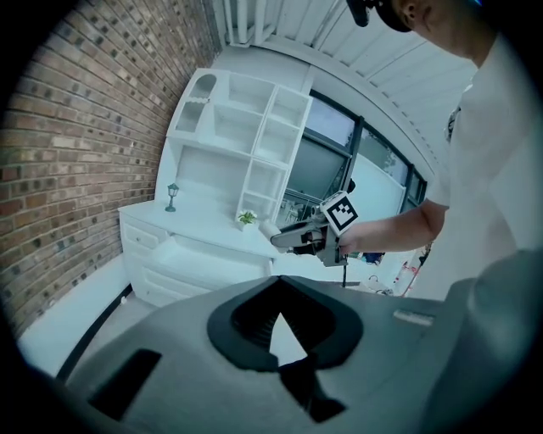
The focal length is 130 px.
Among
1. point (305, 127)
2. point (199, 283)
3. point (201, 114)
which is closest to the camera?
point (199, 283)

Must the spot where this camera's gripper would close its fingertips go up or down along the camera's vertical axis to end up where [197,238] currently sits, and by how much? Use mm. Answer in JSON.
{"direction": "down", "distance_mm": 73}

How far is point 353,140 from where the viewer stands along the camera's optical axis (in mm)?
1563

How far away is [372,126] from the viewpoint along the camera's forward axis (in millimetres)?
1545

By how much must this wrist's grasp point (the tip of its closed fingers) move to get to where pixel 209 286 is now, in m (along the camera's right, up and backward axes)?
(-0.237, -0.197, -0.274)

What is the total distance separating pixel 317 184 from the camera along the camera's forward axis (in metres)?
1.724

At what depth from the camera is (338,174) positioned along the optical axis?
1709 mm

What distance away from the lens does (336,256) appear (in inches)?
10.48

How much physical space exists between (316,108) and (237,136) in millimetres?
1277

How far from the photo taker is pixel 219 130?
97.8 cm

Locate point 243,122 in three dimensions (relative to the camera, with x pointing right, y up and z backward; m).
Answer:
(-0.277, 0.808, -0.963)

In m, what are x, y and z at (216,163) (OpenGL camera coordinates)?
(-0.539, 0.480, -1.086)

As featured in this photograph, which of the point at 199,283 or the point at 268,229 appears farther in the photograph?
the point at 199,283

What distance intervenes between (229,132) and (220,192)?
1.845 feet

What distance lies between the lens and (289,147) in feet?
3.436

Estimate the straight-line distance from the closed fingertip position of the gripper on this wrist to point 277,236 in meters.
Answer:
0.169

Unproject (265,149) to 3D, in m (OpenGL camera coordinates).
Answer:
(-0.085, 0.580, -1.067)

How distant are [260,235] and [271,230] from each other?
61.2cm

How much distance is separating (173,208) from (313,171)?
162.5 centimetres

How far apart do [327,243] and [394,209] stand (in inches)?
111.59

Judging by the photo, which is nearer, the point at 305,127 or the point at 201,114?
the point at 201,114

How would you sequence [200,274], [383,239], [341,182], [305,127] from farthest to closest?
[341,182] > [305,127] > [200,274] > [383,239]

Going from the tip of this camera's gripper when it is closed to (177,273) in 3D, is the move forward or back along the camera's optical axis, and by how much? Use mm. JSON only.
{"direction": "forward", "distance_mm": 249}

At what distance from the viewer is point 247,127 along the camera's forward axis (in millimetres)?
1006

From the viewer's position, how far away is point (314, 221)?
0.949 ft

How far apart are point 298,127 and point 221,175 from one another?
0.789m

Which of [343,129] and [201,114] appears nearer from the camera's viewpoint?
[201,114]
